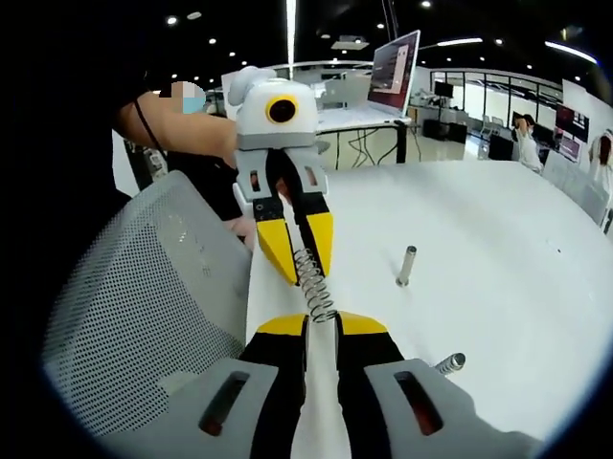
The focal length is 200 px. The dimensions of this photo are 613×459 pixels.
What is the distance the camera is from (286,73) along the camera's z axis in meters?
4.40

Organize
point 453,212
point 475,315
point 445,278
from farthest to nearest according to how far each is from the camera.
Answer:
point 453,212, point 445,278, point 475,315

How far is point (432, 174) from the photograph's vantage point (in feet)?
1.61

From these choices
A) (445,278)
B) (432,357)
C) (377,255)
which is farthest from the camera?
(377,255)

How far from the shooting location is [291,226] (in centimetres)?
35.6

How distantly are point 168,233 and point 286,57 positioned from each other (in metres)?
6.08

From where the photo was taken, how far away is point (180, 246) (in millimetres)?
191

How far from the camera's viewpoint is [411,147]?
3357 mm

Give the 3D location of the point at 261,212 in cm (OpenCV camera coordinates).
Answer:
(-4.0, -0.9, 14.8)

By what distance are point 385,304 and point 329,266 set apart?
116mm

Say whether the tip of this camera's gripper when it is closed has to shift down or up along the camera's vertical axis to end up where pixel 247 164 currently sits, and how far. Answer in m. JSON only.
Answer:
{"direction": "up", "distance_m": 0.116}

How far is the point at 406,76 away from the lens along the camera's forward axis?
347 millimetres

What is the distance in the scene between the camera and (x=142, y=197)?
0.16 m

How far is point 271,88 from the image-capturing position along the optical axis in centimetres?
13.6

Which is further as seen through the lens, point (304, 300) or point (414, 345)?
point (304, 300)

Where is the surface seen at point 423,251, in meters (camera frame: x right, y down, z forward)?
(0.159, 0.038, 0.267)

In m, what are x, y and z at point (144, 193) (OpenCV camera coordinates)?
(-0.188, -0.035, 0.162)

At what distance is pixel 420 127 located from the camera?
3.92 m

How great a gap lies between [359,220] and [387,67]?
50.0 centimetres

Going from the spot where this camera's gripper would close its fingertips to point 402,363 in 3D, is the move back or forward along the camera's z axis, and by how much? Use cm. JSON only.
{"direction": "back", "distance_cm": 7.3}

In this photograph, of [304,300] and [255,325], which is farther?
[304,300]

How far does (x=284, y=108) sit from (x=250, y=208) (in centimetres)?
8.9

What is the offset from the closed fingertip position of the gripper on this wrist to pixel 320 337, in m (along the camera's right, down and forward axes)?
(0.001, 0.054, 0.061)

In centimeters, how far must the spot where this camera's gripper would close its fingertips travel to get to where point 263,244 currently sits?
6.5

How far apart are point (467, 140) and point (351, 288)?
5.78m

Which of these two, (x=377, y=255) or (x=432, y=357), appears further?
(x=377, y=255)

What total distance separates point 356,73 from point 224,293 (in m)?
5.98
